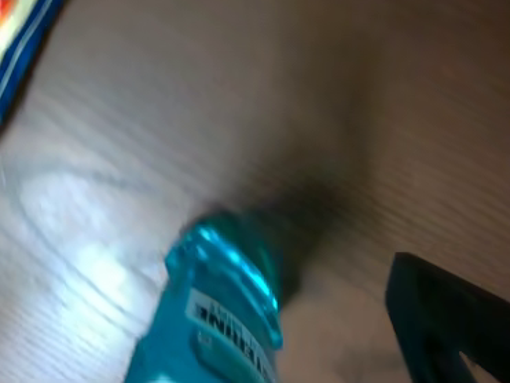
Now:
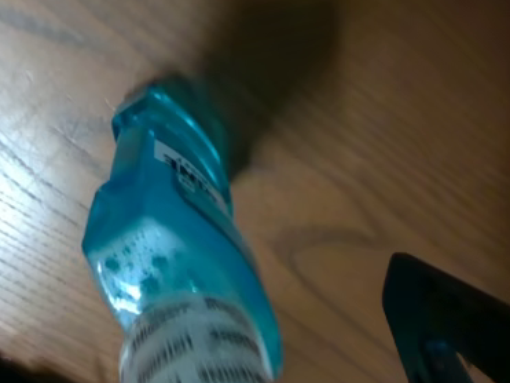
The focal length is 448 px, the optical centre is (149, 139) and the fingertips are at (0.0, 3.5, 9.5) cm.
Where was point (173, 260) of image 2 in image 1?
out of view
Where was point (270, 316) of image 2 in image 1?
out of view
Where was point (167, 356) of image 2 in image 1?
out of view
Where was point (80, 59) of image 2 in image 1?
[139, 202]
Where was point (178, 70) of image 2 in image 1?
[223, 207]
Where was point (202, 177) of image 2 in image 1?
[235, 319]
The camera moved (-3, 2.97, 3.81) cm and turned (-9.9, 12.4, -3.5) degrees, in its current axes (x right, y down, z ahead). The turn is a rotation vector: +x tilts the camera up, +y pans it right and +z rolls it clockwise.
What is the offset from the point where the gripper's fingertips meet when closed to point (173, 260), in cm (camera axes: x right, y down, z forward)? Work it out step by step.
Match in image 1: out of view, so can't triangulate
Depth by eye: about 10.9 cm
Right of the camera = (x - centre x) * depth / focal length = (173 - 149) * 10.9 / 448 = 0.6 cm
Down from the camera = (y - centre y) * depth / focal length = (260 - 139) * 10.9 / 448 = 2.9 cm
Offset = (right, down, depth) - fingertips = (0.6, 2.9, 10.9) - (0.0, 3.5, 9.5) = (0.6, -0.6, 1.4) cm
Is that point where the fingertips would close? no
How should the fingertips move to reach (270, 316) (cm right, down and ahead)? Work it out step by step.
Match in image 1: out of view, so can't triangulate
Depth by eye: about 12.0 cm
Right of the camera = (x - centre x) * depth / focal length = (270 - 149) * 12.0 / 448 = 3.2 cm
Down from the camera = (y - centre y) * depth / focal length = (316 - 139) * 12.0 / 448 = 4.7 cm
Offset = (right, down, depth) - fingertips = (3.2, 4.7, 12.0) - (0.0, 3.5, 9.5) = (3.2, 1.2, 2.5) cm
Is that point where the fingertips would close? no
